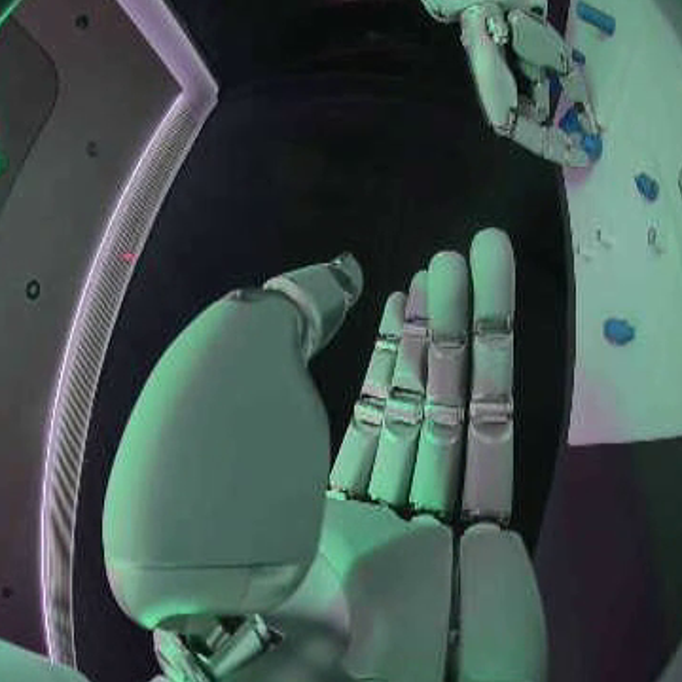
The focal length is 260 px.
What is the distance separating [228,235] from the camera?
80.2cm

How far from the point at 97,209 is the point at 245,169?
70.6 centimetres

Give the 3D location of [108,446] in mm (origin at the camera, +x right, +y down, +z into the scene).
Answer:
(-932, 340, 753)

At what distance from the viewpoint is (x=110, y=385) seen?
2.711 ft

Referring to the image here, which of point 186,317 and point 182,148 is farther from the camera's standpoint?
point 182,148

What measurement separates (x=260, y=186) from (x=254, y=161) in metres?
0.134

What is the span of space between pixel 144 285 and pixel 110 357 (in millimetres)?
314

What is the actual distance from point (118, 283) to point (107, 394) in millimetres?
416

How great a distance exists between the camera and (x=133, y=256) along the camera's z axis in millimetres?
964

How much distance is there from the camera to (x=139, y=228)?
38.07 inches

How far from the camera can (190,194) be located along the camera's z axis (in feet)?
3.157

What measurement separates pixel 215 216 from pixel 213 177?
8.54 inches

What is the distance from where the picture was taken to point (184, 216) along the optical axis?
92.7 centimetres

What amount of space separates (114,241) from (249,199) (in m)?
0.708

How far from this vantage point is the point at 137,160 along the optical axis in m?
0.896

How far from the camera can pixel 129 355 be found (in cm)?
82.7

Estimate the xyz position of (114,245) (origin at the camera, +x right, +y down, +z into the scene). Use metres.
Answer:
(-1.015, -0.361, 0.870)

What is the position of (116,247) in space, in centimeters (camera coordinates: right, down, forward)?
(-101.2, -35.6, 88.0)

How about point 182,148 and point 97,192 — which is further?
point 182,148

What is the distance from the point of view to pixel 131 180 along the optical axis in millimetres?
890
